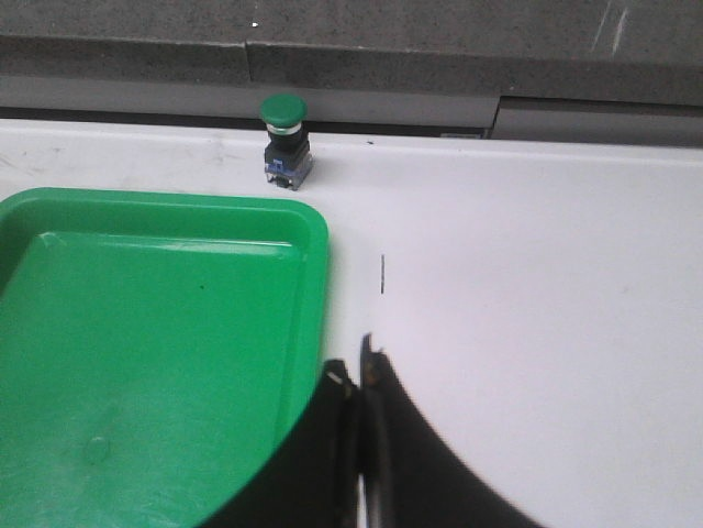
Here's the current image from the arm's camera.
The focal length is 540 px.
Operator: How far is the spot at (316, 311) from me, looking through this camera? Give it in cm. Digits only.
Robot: 36.4
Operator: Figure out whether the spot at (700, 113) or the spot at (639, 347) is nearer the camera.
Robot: spot at (639, 347)
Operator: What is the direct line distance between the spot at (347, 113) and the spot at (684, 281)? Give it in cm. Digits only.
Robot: 31.7
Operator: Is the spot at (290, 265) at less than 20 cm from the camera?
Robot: No
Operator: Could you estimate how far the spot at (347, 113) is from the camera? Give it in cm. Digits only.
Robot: 51.6
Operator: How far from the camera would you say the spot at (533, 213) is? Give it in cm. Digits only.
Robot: 46.3
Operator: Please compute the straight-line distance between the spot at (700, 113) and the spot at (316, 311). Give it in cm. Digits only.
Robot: 40.2
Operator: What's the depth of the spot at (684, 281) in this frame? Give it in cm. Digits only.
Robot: 42.1
